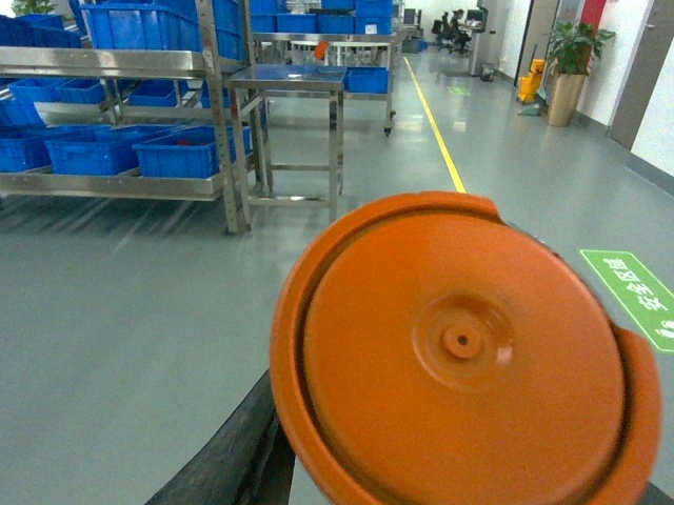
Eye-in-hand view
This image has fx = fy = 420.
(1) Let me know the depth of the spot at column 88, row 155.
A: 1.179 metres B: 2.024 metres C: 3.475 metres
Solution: B
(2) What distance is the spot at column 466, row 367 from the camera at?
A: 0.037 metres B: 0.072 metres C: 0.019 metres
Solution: B
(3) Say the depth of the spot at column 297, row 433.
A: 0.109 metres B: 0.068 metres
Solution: B
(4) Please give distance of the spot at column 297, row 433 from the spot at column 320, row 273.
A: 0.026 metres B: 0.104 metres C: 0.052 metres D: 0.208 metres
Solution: A
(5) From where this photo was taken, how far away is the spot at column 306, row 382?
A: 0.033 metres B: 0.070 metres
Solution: B
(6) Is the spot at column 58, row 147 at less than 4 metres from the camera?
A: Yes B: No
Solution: A
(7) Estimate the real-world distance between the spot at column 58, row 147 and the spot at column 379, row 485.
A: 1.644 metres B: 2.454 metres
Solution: B
